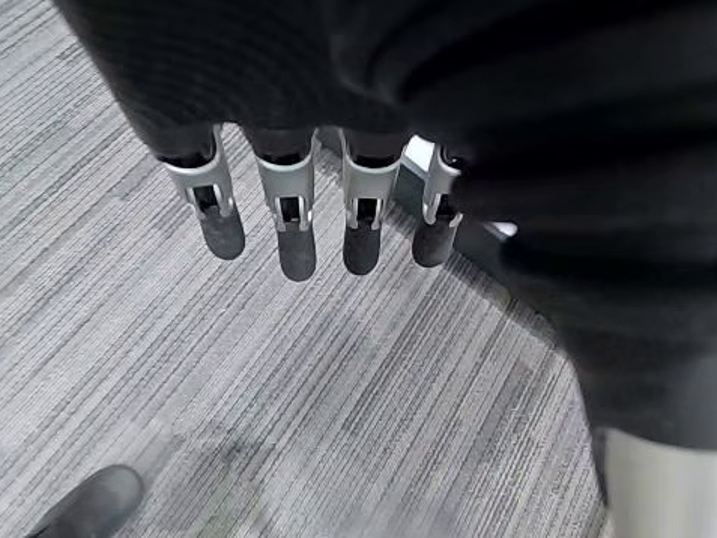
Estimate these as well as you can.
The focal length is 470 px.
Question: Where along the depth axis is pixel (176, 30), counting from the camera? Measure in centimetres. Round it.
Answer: 7 centimetres.

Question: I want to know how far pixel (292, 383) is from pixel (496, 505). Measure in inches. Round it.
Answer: 11 inches.

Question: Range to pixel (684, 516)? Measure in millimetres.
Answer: 69 millimetres.

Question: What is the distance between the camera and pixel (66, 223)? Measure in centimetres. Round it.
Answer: 54 centimetres.

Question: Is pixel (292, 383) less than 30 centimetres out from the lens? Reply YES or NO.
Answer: NO.

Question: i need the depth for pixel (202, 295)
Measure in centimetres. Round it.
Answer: 54 centimetres.

